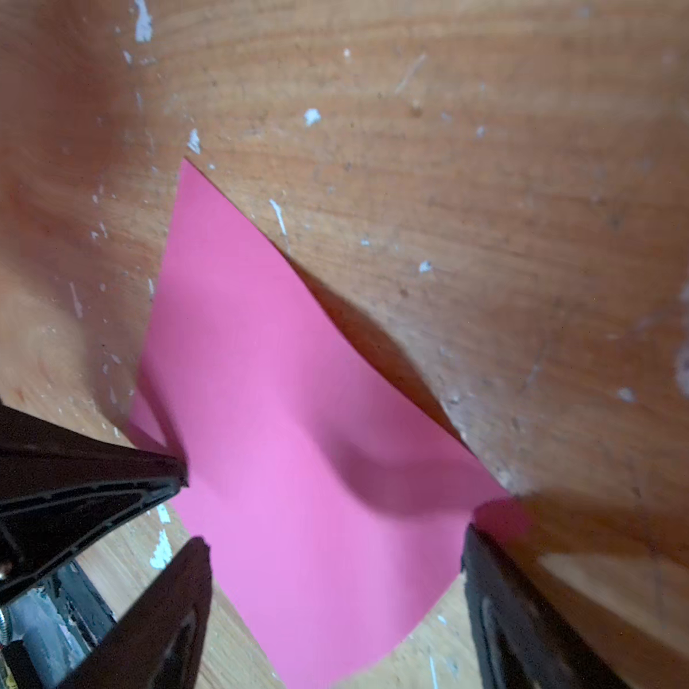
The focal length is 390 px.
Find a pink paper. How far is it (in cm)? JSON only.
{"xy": [332, 496], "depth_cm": 12.2}
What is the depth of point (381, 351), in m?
0.101
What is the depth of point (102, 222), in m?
0.178
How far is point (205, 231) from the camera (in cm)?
13.4
